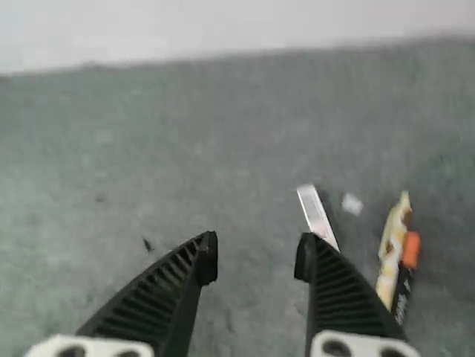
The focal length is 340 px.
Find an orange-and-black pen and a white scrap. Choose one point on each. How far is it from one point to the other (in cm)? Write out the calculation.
Orange-and-black pen: pixel (412, 250), depth ≈ 24.1 cm
White scrap: pixel (352, 203), depth ≈ 27.5 cm
Difference in the image plane ≈ 4.3 cm
Depth difference = 27.5 - 24.1 = 3.4 cm
Total distance = sqrt(difference in the image plane^2 + depth difference^2) = sqrt(4.3^2 + 3.4^2) = 5.5 cm
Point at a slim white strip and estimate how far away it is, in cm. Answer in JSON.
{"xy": [315, 214], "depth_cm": 27.2}
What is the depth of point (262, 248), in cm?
28.0
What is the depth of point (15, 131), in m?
0.41
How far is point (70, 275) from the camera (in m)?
0.32
